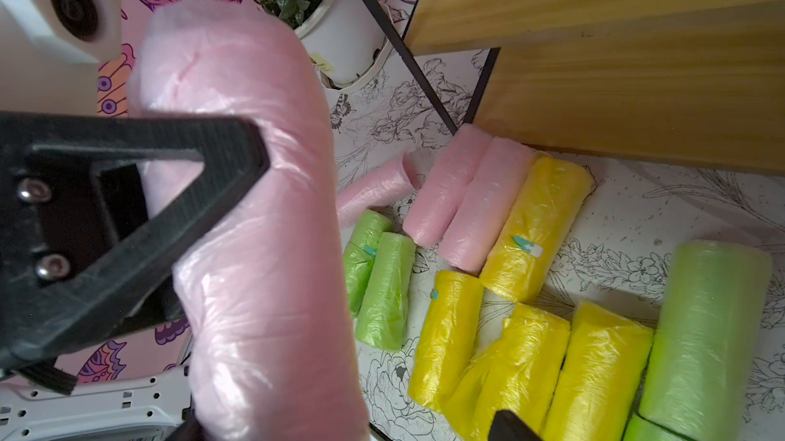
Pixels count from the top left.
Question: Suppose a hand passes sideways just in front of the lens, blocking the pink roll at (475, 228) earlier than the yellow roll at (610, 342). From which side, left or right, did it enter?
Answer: Left.

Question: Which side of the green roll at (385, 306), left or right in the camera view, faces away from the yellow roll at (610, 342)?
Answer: Left.

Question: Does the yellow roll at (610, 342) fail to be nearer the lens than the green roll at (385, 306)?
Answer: No.

